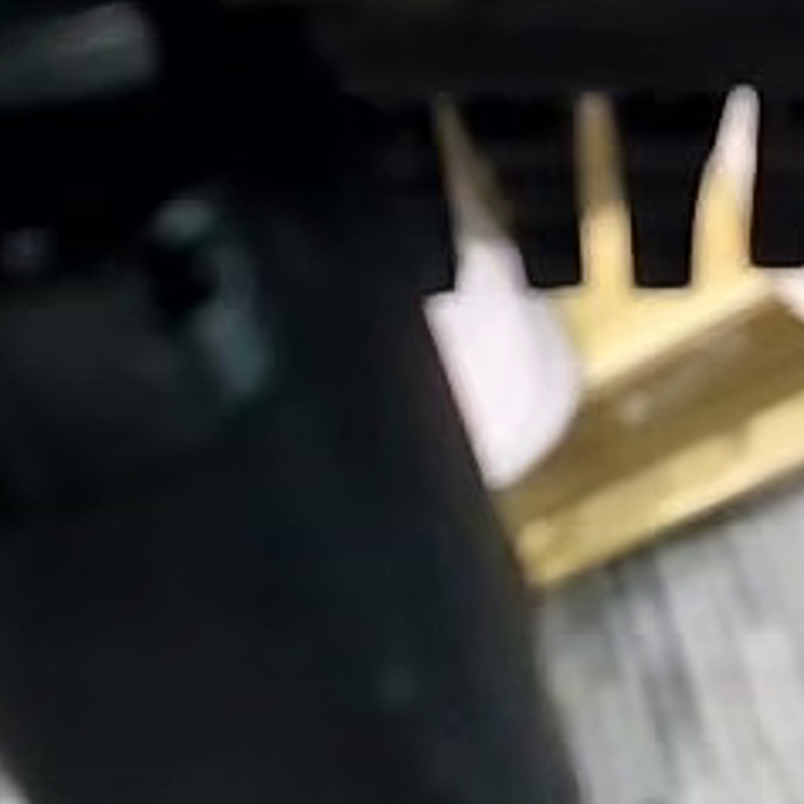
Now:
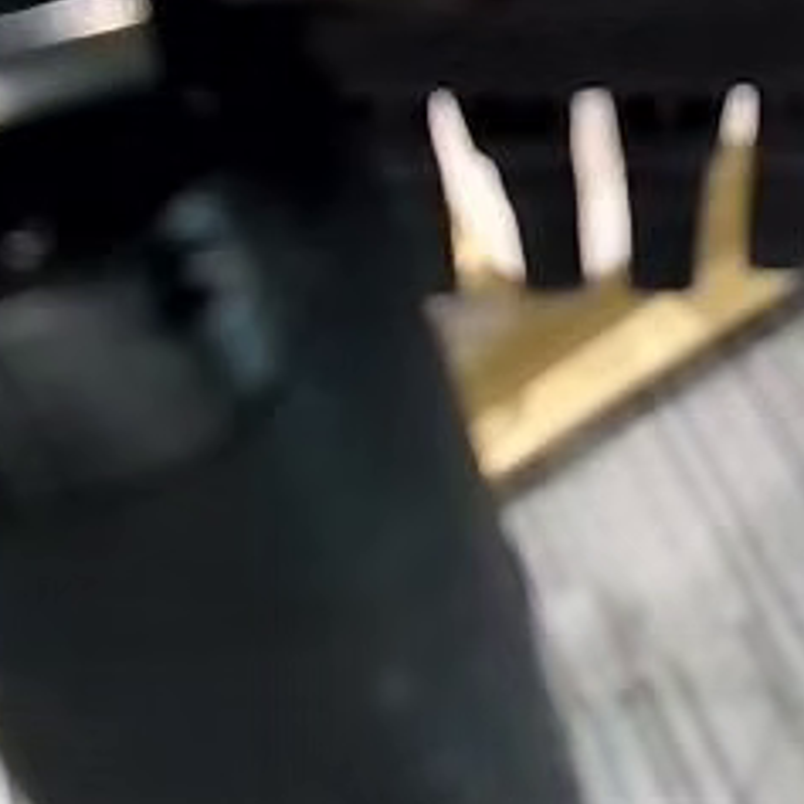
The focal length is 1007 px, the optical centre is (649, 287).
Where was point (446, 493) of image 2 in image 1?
on the gripper
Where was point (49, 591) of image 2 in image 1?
on the gripper
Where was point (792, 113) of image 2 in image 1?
on the gripper
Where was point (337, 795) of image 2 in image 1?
on the gripper
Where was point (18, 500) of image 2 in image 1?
on the gripper
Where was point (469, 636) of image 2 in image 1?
on the gripper
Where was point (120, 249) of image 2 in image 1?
on the gripper
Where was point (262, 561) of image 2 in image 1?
on the gripper
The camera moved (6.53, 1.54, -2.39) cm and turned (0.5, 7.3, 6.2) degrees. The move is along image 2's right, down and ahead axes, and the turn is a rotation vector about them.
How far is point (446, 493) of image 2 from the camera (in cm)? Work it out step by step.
Same point in image 1: it moves with the camera, so can't triangulate
Depth by eye ≈ 6.1 cm
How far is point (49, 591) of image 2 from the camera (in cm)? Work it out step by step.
Same point in image 1: it moves with the camera, so can't triangulate
Depth by eye ≈ 5.2 cm
